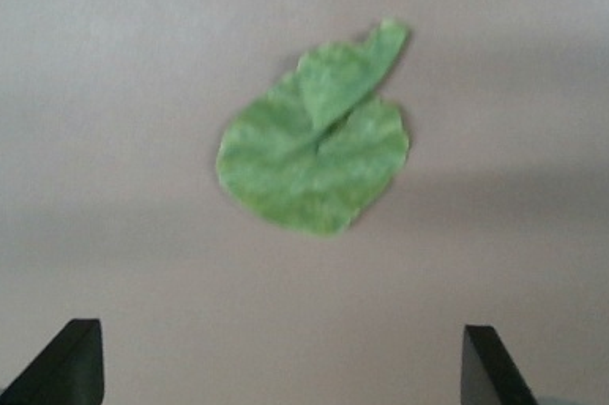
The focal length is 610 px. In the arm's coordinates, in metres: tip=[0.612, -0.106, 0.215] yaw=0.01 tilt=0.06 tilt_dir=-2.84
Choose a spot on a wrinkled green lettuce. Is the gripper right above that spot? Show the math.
Wrinkled green lettuce: pixel (319, 147)
Where the gripper would land: (326, 186)
Error right in the image ≈ -0.004 m
Error up in the image ≈ 0.025 m
Image right, in the arm's axes = (cos(yaw), sin(yaw)) = (cos(0.01), sin(0.01)) = (1.000, 0.010)
Image up, in the arm's axes = (-sin(yaw), cos(yaw)) = (-0.010, 1.000)
Move = error right × image right + error up × image up = -0.004 × (1.000, 0.010) + 0.025 × (-0.010, 1.000) = (-0.004, 0.025) m
New position = tip + move = (0.612, -0.106) + (-0.004, 0.025) = (0.608, -0.081) m
Length of the move = √((-0.004)² + 0.025²) = 0.025 m
Lined up (within 0.02 m)? 0.025 ≥ 0.02, so no
